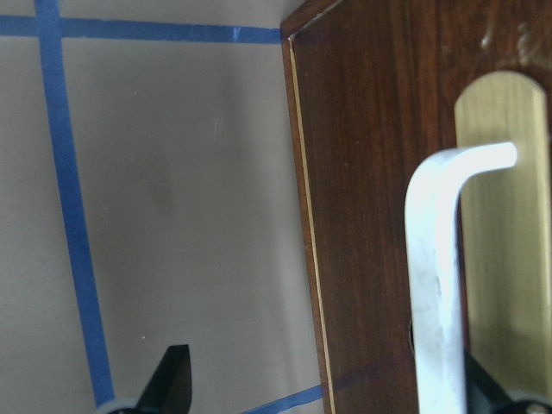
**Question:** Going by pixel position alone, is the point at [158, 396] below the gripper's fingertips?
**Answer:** Yes

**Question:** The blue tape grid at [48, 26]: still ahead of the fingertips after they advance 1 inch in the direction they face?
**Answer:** Yes

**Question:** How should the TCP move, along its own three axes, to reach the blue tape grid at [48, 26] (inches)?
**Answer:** Left: 5.1 inches, up: 5.7 inches, forward: 2.2 inches

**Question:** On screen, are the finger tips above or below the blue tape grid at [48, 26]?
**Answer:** Below

